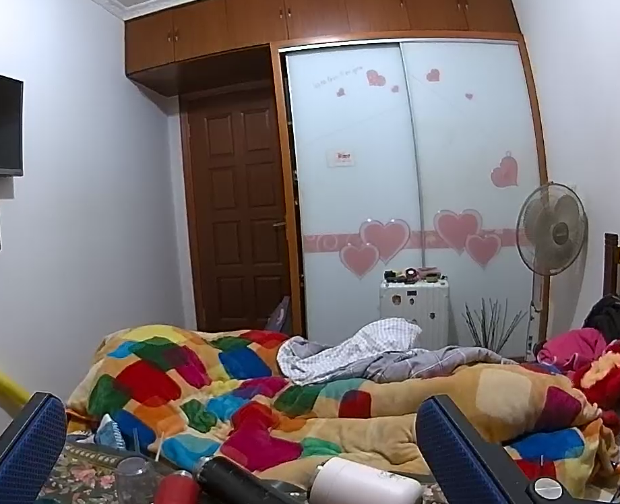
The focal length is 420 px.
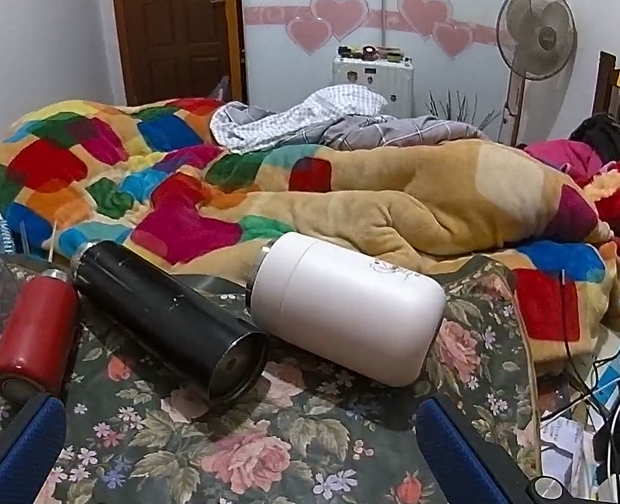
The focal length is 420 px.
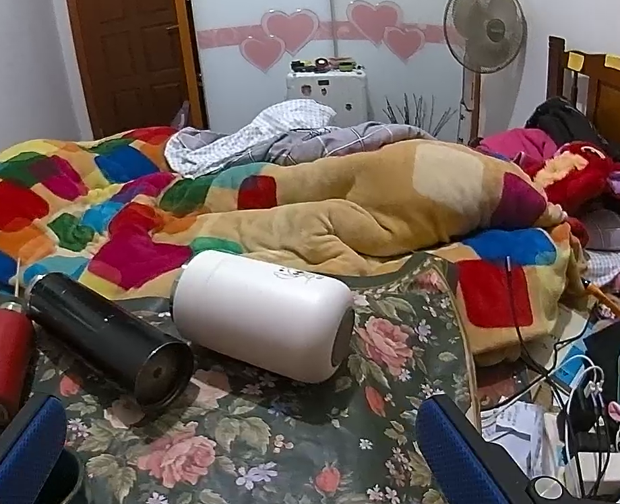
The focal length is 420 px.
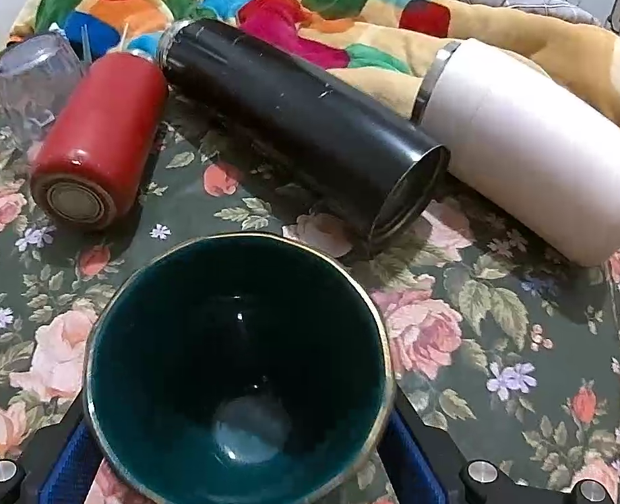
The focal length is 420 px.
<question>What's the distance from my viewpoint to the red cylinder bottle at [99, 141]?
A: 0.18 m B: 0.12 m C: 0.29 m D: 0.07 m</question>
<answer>A: 0.18 m</answer>
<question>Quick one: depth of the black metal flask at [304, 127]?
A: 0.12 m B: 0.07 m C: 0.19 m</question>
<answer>C: 0.19 m</answer>
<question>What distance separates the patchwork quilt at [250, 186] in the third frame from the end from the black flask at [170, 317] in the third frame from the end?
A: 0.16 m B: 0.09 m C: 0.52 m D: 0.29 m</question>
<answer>C: 0.52 m</answer>
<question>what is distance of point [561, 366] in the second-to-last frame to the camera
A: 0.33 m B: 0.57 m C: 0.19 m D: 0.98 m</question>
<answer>B: 0.57 m</answer>
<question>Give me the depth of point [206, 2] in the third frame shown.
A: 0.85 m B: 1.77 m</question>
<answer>B: 1.77 m</answer>
